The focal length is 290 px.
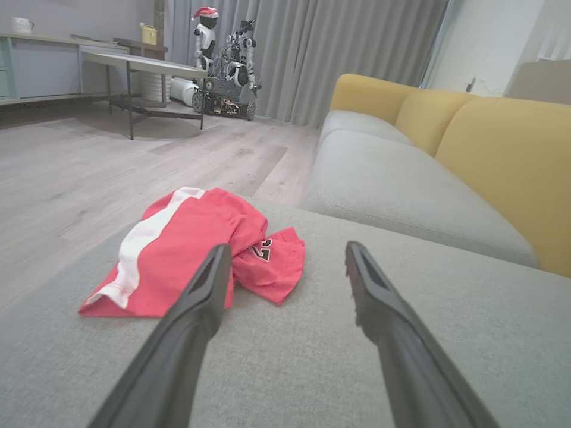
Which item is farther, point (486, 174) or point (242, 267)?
point (486, 174)

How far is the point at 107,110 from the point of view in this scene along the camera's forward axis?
8.093 feet

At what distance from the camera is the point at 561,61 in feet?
4.08

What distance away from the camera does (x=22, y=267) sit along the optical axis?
0.75 metres

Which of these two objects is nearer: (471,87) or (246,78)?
(471,87)

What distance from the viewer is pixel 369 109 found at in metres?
2.77

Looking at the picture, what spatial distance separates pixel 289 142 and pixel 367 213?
213.4 cm

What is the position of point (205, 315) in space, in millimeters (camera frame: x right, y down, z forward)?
(-22, 27, 77)

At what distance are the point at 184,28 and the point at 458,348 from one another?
418.6 centimetres

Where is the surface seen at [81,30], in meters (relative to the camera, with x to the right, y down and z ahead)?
(-1.599, -1.445, 2.259)

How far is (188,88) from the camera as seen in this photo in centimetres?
315.5

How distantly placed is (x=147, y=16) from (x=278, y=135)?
5.900 ft

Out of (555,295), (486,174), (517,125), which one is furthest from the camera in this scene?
(486,174)

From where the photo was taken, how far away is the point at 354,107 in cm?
282.2

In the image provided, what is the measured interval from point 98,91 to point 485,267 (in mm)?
2700

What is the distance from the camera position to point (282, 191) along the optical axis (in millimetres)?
1594

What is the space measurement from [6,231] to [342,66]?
349.1 centimetres

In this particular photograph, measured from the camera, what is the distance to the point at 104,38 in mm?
2499

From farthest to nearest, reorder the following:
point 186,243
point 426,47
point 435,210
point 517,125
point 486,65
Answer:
point 426,47 → point 486,65 → point 517,125 → point 435,210 → point 186,243

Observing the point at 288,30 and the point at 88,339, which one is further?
the point at 288,30

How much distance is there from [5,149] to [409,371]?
6.416ft

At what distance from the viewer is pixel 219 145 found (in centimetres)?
215.2

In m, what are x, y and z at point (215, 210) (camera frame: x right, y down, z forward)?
(-0.090, -0.004, 0.378)
